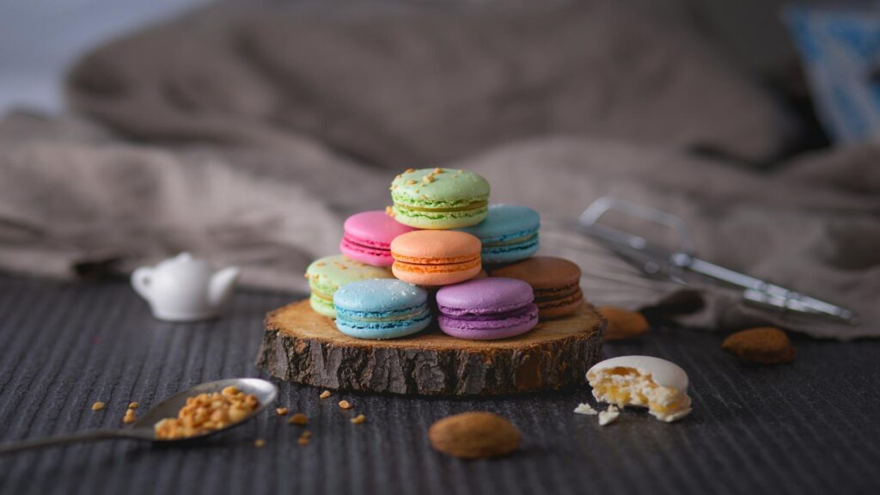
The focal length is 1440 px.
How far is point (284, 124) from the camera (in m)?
1.030
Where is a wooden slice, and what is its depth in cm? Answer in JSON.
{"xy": [429, 356], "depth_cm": 63.0}
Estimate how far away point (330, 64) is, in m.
1.066
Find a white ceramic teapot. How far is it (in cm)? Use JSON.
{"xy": [184, 288], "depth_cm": 76.8}
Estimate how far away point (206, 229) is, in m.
0.892
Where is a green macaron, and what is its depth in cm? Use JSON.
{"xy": [440, 198], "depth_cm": 64.6}
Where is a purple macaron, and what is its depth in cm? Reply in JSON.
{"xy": [486, 308], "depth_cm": 63.2}
